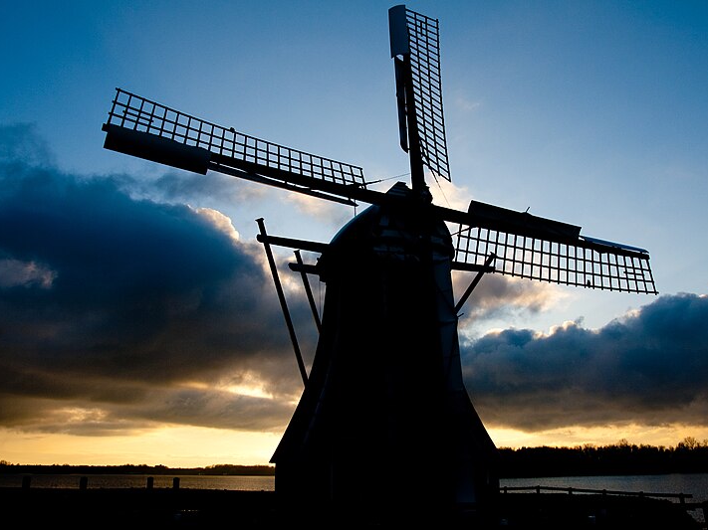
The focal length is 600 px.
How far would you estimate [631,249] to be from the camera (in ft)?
77.5

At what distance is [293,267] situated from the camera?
2002 centimetres

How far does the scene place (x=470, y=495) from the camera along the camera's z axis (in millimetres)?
16862

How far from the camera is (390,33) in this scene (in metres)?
21.1

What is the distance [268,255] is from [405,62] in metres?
8.89

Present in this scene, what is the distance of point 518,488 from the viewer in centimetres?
2953

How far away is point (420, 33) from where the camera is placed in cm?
2271

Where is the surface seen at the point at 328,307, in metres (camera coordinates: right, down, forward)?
(-0.88, 1.45, 20.32)

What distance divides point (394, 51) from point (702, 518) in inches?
2015

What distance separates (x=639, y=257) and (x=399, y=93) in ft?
38.5

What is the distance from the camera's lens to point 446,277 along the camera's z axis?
61.8ft

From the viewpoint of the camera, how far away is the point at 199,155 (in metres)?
16.5

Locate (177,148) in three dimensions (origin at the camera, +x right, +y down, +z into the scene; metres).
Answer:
(-4.80, -3.17, 16.29)

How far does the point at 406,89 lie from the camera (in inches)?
830

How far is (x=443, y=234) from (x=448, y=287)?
1.87 m

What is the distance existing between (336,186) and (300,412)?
7.16m

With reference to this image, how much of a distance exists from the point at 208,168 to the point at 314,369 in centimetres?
728

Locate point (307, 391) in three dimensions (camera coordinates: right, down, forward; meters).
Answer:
(-1.48, 3.99, 18.85)
